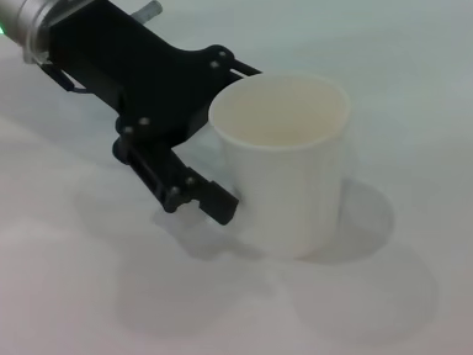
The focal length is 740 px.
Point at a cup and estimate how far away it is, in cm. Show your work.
Position in the image: (281, 125)
Edges: (279, 74), (279, 257)
Size in pixels = 257 - 74 = 183 px
Real size: about 9.8 cm
Depth = focal length * real size / size in pixels = 740 * 9.8 / 183 = 39.6 cm
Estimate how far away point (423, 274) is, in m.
0.385
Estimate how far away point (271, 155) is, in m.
0.358
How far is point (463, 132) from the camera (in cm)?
48.7
